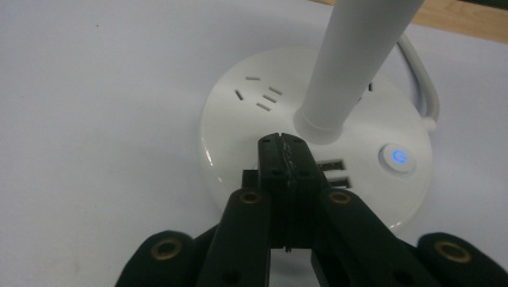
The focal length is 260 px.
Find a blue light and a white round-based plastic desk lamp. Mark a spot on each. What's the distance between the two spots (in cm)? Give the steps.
Blue light: at (399, 157), depth ≈ 12.1 cm
White round-based plastic desk lamp: at (310, 93), depth ≈ 11.1 cm
Difference in the image plane ≈ 5.2 cm
Depth difference = 12.1 - 11.1 = 1.0 cm
Straight-line distance = sqrt(difference in the image plane^2 + depth difference^2) = sqrt(5.2^2 + 1.0^2) = 5.3 cm
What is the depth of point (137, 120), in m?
0.16
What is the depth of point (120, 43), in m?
0.19
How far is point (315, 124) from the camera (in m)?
0.12
